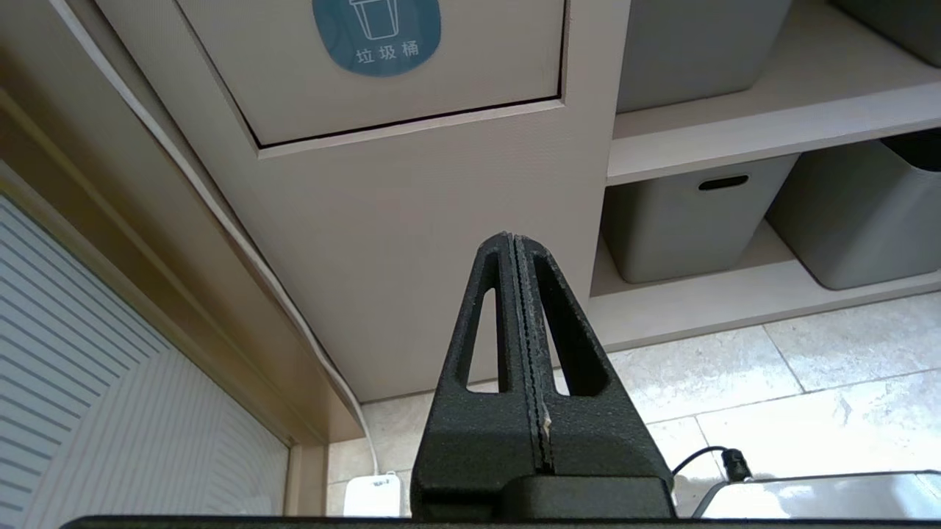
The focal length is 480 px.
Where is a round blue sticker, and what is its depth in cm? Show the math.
Pixel: (380, 34)
Edge pixels: (321, 38), (439, 38)
Apparent size = 439 - 321 = 118 px
Actual size: about 10.1 cm
Distance from the camera = focal length * actual size / apparent size = 480 * 10.1 / 118 = 41.1 cm
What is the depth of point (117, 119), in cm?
39.1
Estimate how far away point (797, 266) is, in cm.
93.0
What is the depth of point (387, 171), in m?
0.508
